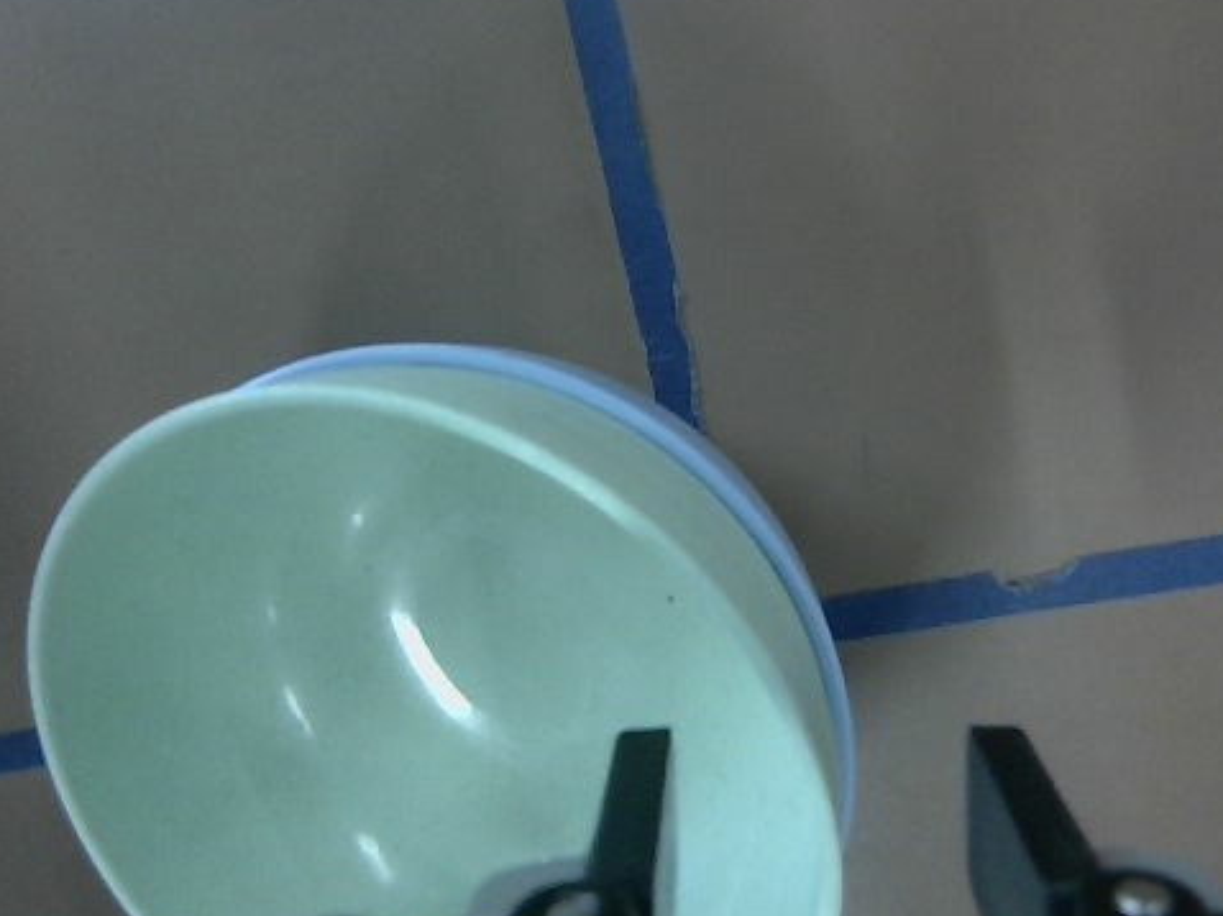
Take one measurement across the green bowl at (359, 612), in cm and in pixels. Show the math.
True span ≈ 13.2 cm
Opposite edges: (29, 671), (824, 675)
Apparent span = √((824 - 29)² + (675 - 671)²) = 795 px
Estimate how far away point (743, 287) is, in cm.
23.3
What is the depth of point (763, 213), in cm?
23.0
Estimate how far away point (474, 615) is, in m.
0.241
